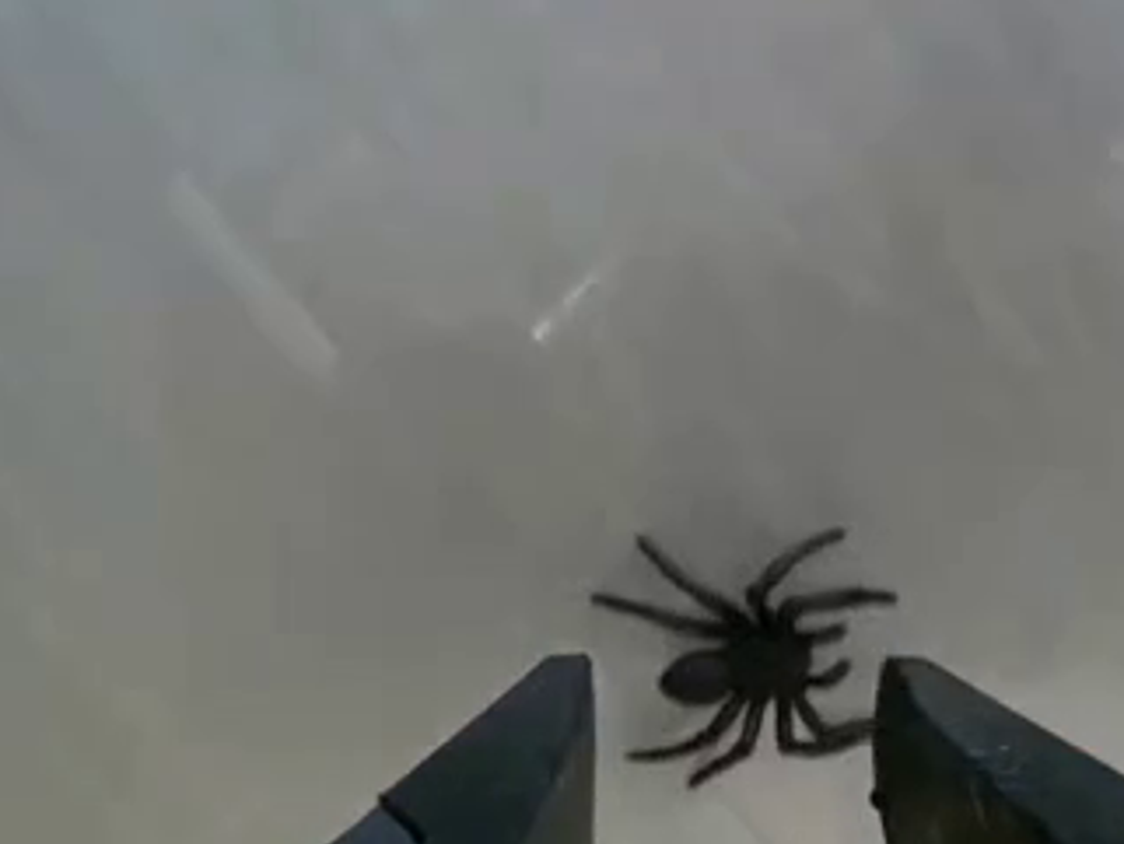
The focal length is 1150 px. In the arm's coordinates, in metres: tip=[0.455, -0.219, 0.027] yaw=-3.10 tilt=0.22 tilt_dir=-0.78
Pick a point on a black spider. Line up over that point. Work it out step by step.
Black spider: pixel (751, 674)
Where the gripper would land: (775, 661)
Gap right in the picture ≈ -0.003 m
Gap up in the picture ≈ -0.002 m
Picture right, in the arm's axes = (cos(yaw), sin(yaw)) = (cos(-3.10), sin(-3.10)) = (-0.999, -0.042)
Picture up, in the arm's axes = (-sin(yaw), cos(yaw)) = (0.042, -0.999)
Move = gap right · picture right + gap up · picture up = -0.003 · (-0.999, -0.042) + (-0.002) · (0.042, -0.999) = (0.003, 0.002) m
Target = tip + move = (0.455, -0.219) + (0.003, 0.002) = (0.458, -0.217) m
Length of the move = √(0.003² + 0.002²) = 0.004 m
Lined up before moving (within 0.02 m)? 0.004 < 0.02, so yes
